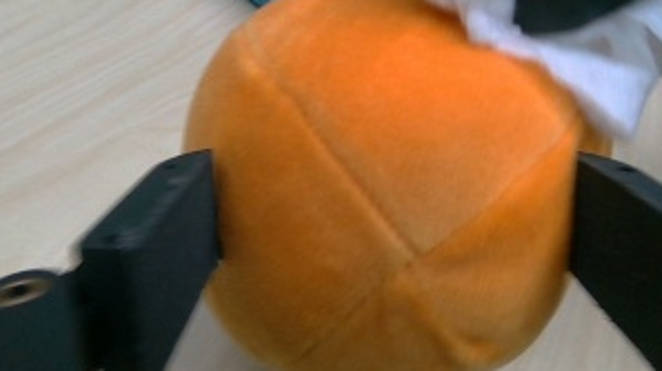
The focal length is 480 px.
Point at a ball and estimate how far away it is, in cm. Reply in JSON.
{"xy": [392, 181], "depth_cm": 7.6}
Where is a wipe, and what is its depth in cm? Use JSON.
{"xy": [605, 65], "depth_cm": 9.7}
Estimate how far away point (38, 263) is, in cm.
17.7
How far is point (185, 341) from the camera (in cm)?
16.5
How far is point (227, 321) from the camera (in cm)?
9.5
